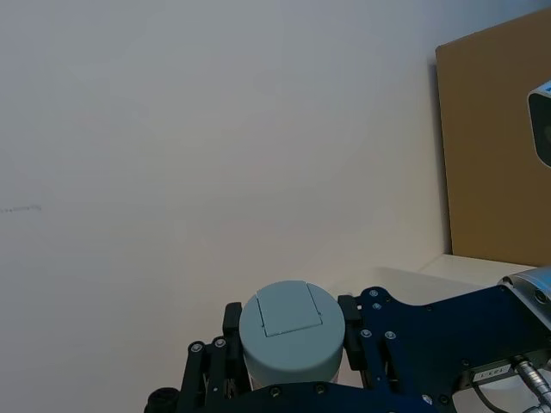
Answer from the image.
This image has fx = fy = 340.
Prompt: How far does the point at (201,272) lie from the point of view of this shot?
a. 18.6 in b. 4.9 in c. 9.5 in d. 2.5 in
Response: a

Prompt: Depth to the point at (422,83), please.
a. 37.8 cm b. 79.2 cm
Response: b

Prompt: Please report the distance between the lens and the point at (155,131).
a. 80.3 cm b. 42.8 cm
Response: b

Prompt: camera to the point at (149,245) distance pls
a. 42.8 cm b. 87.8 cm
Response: a

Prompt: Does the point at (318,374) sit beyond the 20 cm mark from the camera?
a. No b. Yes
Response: a

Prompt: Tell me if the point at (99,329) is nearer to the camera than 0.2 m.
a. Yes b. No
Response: b

